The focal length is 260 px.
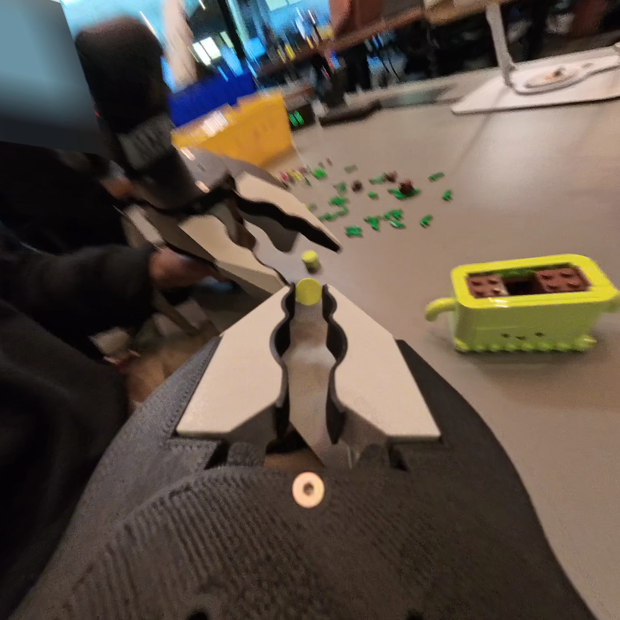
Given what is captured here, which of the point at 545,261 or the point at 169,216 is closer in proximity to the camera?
the point at 545,261

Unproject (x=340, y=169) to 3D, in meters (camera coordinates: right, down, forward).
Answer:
(0.052, -0.239, 0.442)

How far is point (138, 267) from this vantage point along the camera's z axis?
27.3 centimetres

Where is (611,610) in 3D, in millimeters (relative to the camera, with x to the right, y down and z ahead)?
(102, 101, 88)

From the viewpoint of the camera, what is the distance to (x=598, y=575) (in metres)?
0.093

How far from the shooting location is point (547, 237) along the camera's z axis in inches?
8.07

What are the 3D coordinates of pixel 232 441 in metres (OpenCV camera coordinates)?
(-0.019, 0.032, 0.063)

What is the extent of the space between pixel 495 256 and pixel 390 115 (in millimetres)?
510

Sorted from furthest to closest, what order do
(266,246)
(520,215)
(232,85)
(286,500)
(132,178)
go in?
(232,85) > (266,246) > (520,215) > (132,178) > (286,500)

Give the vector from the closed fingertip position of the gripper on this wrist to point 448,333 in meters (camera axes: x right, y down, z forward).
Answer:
(0.094, 0.030, 0.024)

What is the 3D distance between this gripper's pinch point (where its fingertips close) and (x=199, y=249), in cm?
8.9

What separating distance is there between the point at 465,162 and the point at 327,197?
0.586 ft

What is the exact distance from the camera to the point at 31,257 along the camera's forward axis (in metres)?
0.286

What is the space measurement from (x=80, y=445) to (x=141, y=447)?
0.640ft

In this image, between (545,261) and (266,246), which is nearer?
(545,261)

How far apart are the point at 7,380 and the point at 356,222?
334 millimetres

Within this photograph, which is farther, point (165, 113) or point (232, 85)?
point (232, 85)

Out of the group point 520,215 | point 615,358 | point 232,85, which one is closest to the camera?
point 615,358

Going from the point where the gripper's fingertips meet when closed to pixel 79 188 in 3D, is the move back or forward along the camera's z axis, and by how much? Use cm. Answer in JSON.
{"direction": "forward", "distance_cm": 57.3}

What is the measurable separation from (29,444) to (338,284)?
24.9cm

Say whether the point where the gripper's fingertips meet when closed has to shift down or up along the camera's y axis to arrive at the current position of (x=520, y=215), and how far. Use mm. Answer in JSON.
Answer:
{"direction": "up", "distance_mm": 69}

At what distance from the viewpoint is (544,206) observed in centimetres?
22.9

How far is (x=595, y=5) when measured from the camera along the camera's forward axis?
7.794 ft

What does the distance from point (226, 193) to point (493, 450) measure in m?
0.230

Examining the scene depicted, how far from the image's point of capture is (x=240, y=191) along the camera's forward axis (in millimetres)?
208

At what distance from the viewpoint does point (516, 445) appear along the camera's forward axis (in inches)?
4.94

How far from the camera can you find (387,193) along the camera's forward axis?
1.100 feet
